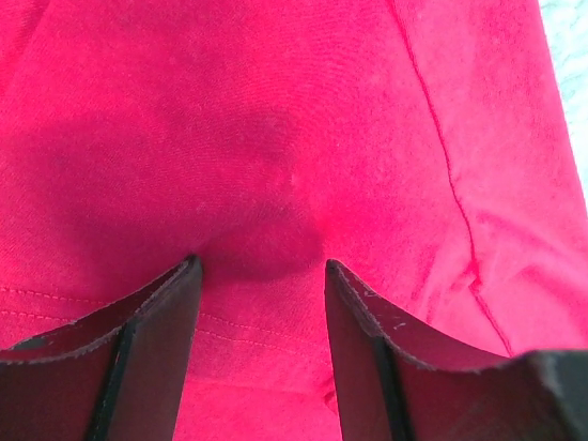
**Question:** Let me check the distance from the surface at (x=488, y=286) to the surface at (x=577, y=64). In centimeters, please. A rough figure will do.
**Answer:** about 13cm

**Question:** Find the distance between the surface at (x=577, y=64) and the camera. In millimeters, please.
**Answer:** about 223mm

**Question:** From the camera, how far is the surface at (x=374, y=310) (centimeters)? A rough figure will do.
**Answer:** about 10cm

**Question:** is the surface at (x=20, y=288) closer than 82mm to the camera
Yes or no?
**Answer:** no

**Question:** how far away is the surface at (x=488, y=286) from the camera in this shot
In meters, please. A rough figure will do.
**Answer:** about 0.23m

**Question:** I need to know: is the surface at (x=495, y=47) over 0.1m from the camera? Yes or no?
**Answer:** yes

